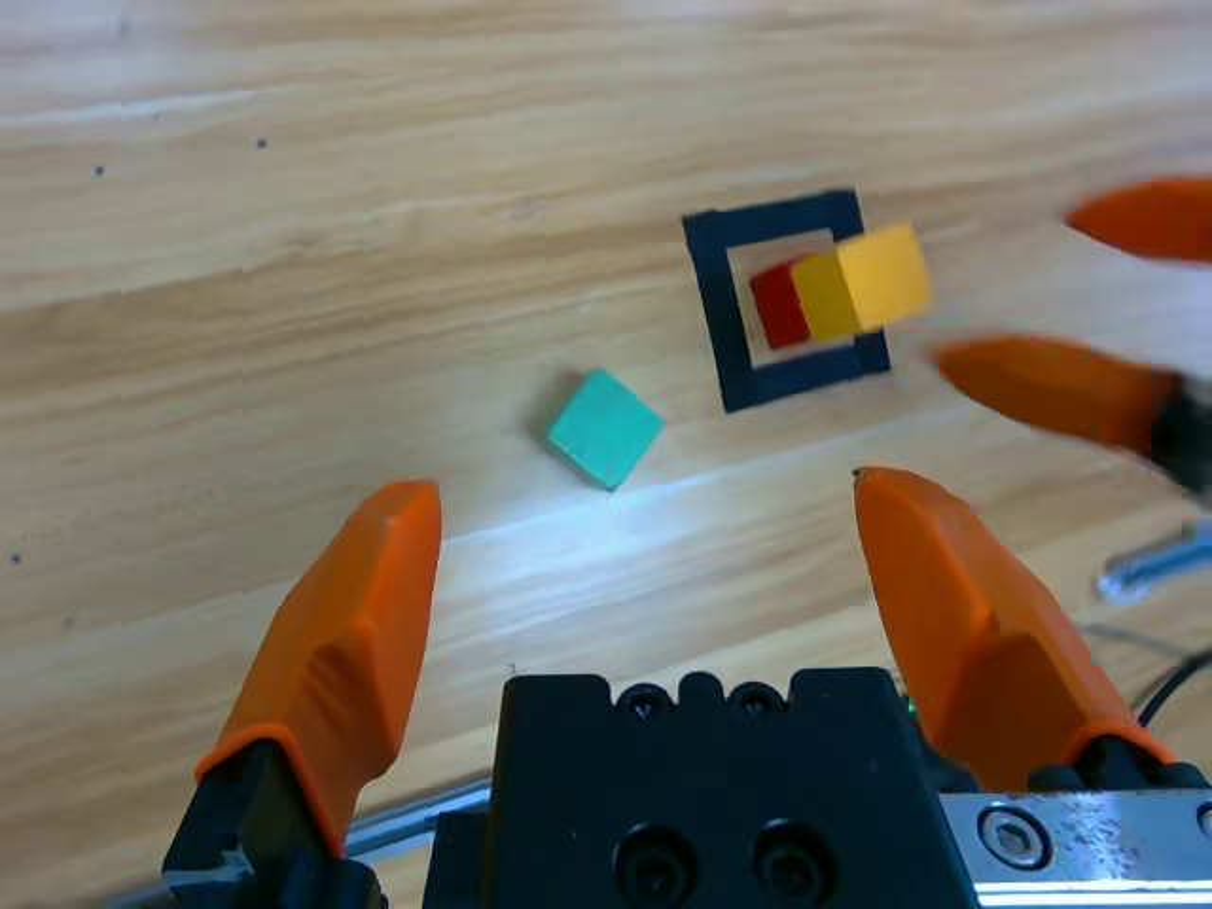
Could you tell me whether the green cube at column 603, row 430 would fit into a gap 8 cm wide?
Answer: yes
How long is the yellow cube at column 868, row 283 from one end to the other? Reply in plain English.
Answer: Measured along its longest side, the yellow cube at column 868, row 283 is about 5.4 cm.
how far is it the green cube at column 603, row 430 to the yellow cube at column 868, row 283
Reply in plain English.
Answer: In the real scene, the green cube at column 603, row 430 and the yellow cube at column 868, row 283 are separated by 12.9 cm, point to point.
